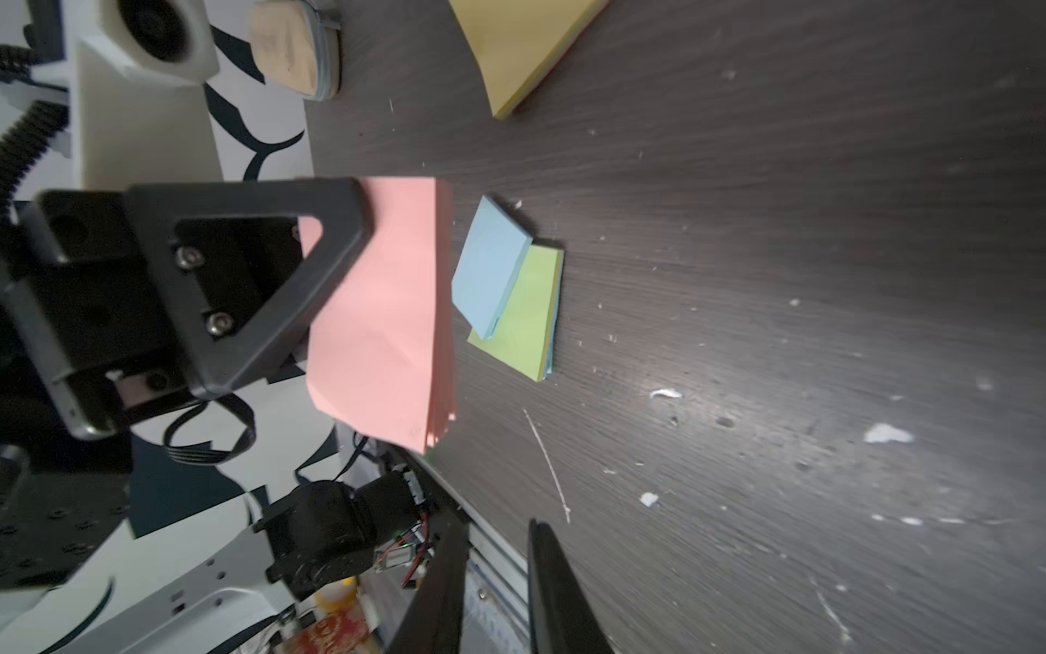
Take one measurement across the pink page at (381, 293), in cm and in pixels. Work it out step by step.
Actual size: about 7.4 cm
Opposite edges: (381, 177), (381, 439)
Size in the image = 439 - 177 = 262 px
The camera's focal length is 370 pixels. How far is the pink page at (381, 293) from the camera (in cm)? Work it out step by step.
Distance = focal length * actual size / size in the image = 370 * 7.4 / 262 = 10.5 cm
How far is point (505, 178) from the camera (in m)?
0.234
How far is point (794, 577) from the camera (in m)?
0.155
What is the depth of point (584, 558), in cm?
25.2
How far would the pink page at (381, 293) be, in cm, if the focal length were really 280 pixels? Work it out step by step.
Distance = focal length * actual size / size in the image = 280 * 7.4 / 262 = 7.9 cm
